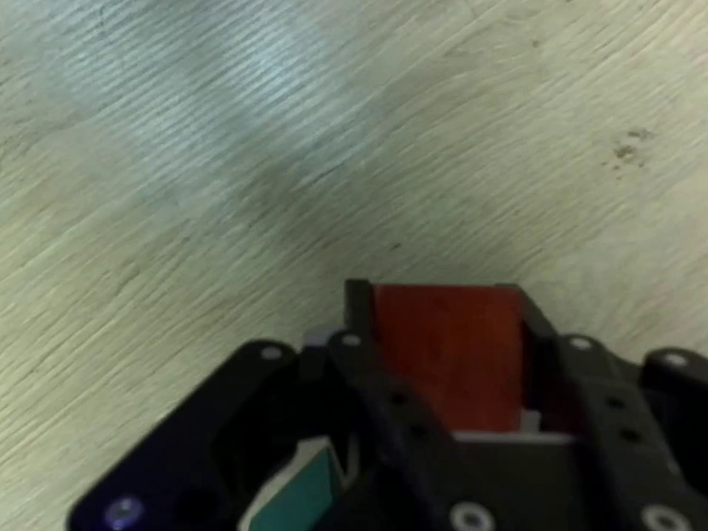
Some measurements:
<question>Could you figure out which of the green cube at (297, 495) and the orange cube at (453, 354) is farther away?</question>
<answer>the green cube</answer>
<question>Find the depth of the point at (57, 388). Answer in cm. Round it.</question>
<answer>about 23 cm</answer>
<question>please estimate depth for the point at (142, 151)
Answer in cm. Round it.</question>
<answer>about 23 cm</answer>
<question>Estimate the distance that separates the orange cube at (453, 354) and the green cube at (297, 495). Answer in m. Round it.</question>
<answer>about 0.13 m</answer>
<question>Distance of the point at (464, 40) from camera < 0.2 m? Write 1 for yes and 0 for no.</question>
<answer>0</answer>
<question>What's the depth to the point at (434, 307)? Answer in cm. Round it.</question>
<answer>about 15 cm</answer>
